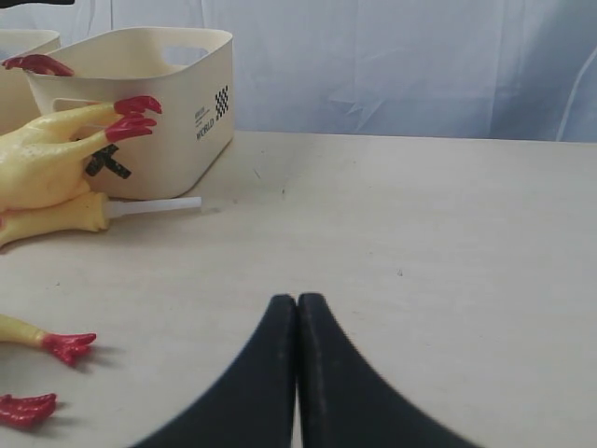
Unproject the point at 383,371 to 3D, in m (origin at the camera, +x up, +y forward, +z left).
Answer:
(-0.116, 0.323, -0.061)

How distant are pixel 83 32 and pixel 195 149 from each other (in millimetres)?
413

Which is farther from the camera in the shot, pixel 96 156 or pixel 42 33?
pixel 42 33

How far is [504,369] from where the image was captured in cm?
32.3

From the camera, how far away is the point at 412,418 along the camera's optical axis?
65mm

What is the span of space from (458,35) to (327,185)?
0.34 m

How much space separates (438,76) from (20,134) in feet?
1.91

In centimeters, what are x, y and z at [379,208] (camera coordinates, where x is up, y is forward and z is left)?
(-0.5, 50.2, -9.0)

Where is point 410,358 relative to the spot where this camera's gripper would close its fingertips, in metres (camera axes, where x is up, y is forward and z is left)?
(-0.079, 0.211, -0.082)

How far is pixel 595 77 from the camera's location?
0.70 metres

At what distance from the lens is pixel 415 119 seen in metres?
0.77

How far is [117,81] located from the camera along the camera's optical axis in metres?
0.43

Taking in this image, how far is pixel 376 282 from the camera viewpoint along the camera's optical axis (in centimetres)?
40.1

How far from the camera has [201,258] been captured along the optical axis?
17.05 inches

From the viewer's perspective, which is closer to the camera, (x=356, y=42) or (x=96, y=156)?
(x=96, y=156)

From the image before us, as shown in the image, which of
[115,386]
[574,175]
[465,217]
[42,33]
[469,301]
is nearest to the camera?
[115,386]

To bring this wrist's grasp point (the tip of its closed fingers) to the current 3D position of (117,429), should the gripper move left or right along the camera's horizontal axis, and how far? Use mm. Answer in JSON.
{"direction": "left", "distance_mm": 111}

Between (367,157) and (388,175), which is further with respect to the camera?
(367,157)

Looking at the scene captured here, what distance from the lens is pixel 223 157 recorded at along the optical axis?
61.8cm

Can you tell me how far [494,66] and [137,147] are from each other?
545 mm

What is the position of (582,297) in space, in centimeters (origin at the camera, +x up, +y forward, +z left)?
(-7.6, 38.1, -23.4)

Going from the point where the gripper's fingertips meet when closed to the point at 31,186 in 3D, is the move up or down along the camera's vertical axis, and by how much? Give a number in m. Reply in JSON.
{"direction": "up", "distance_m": 0.048}

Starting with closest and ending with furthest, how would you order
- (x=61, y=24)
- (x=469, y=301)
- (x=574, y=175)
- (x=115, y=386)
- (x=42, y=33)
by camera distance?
(x=115, y=386) → (x=469, y=301) → (x=574, y=175) → (x=42, y=33) → (x=61, y=24)

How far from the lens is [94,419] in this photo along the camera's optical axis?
295 mm

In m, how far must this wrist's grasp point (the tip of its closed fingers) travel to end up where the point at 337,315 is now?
0.26

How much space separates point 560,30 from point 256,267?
22.72 inches

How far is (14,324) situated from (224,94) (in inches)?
14.18
